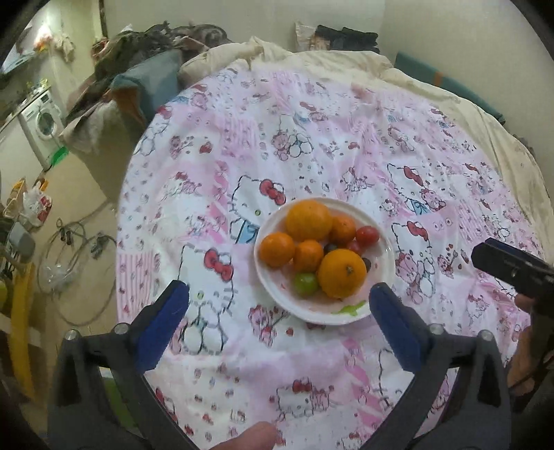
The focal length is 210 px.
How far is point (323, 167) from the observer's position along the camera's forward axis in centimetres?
38.7

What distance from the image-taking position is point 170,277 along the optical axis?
0.24m

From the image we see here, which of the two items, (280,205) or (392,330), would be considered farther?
(280,205)

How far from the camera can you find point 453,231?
1.016ft

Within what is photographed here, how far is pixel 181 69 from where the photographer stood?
53.4 centimetres

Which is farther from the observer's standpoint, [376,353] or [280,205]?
[280,205]

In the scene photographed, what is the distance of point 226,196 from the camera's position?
0.33m

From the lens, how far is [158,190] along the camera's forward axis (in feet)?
1.07

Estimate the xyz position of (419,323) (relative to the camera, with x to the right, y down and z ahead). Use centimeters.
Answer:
(5.6, 4.0, 6.4)

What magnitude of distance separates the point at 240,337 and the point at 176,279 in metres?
0.11

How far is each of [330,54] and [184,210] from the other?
1.25 m

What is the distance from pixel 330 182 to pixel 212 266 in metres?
0.25

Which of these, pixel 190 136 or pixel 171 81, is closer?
pixel 190 136

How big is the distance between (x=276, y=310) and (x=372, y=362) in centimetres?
14.4

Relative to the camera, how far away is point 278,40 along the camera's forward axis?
3.569ft

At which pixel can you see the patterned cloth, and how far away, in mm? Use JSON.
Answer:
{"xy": [312, 138], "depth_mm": 432}

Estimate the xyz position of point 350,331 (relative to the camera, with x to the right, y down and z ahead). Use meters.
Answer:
(0.091, 0.137, 0.233)

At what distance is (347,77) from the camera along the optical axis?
32.50 inches

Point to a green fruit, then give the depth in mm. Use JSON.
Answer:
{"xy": [305, 283], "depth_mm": 250}
